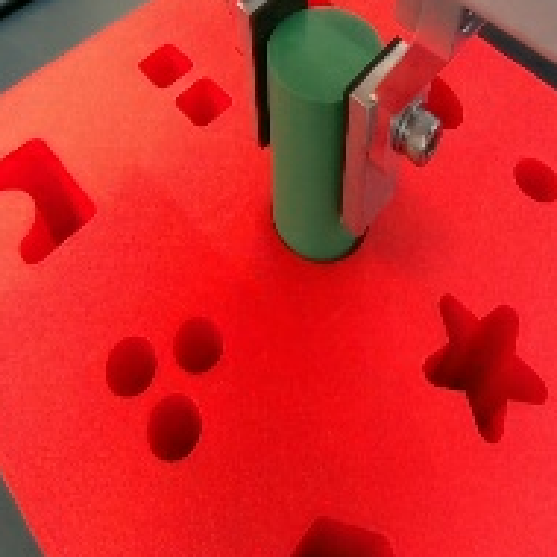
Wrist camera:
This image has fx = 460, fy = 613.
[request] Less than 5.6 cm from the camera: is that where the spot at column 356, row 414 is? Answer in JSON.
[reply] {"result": false}
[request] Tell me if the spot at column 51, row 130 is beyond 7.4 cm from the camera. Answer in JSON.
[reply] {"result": true}
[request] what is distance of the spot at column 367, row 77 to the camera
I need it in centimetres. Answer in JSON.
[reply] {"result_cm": 11.4}
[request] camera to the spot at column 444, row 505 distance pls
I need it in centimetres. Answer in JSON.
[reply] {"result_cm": 12.4}
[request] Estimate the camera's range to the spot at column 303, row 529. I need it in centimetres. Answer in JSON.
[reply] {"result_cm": 12.0}
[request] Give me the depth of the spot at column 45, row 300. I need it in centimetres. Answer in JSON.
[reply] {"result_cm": 14.5}
